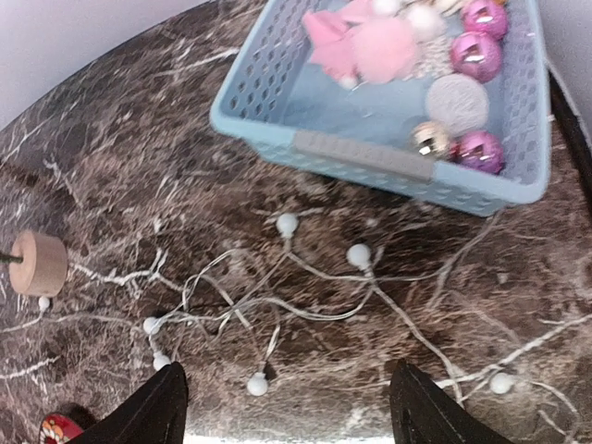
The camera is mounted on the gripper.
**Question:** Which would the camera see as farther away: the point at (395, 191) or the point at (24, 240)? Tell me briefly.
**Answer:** The more distant is the point at (24, 240).

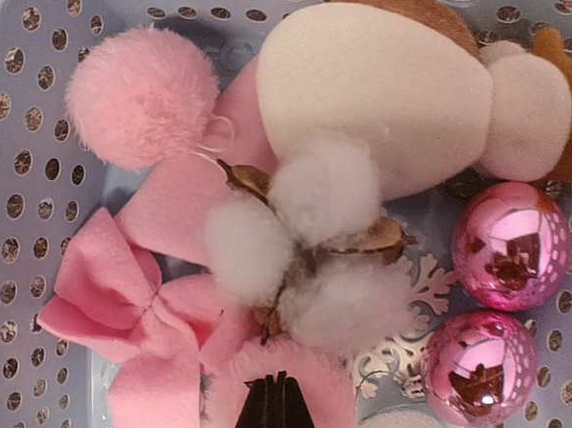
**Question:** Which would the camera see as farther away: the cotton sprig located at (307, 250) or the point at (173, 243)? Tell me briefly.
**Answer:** The more distant is the point at (173, 243).

